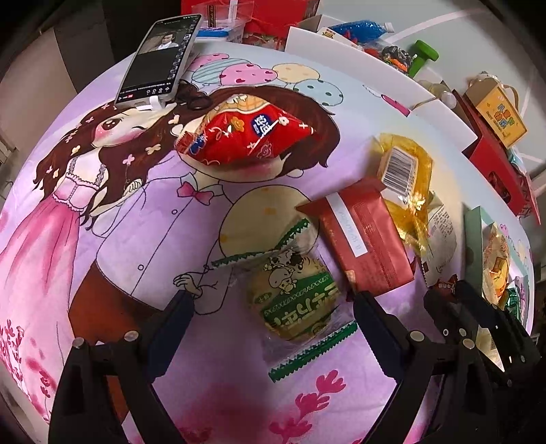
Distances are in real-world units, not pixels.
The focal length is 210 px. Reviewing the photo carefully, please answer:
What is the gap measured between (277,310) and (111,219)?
13.3 centimetres

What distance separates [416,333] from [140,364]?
0.108 meters

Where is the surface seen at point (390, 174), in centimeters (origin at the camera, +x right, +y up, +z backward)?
(8.2, 4.2, -12.4)

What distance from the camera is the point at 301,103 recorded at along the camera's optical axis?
0.183m

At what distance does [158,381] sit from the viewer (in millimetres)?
96

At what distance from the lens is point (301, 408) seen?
0.340 ft

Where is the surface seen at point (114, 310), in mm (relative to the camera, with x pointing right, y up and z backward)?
(-105, -50, -105)

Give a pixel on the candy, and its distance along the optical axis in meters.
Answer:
(444,285), 0.138 meters

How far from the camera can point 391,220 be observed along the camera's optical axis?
0.107 meters

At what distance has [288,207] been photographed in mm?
141

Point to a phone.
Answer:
[157, 58]

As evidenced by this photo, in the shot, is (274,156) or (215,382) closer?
(215,382)

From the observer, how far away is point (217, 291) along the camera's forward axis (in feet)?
0.394

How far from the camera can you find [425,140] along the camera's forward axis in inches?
8.39

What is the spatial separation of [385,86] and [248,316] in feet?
1.266

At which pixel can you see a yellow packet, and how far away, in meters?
(403, 171), 0.123 meters

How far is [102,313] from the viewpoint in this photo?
0.333ft

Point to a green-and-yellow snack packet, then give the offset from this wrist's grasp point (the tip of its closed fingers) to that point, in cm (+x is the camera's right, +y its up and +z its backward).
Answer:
(293, 301), offset (1.2, 0.0, 2.4)

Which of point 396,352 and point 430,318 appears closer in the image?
point 396,352

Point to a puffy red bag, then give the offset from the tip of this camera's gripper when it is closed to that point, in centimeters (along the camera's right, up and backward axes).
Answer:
(246, 137), offset (-1.5, 9.2, 1.8)

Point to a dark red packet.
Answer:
(362, 246)

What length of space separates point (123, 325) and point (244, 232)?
4.14 inches

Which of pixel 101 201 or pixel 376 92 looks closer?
pixel 101 201
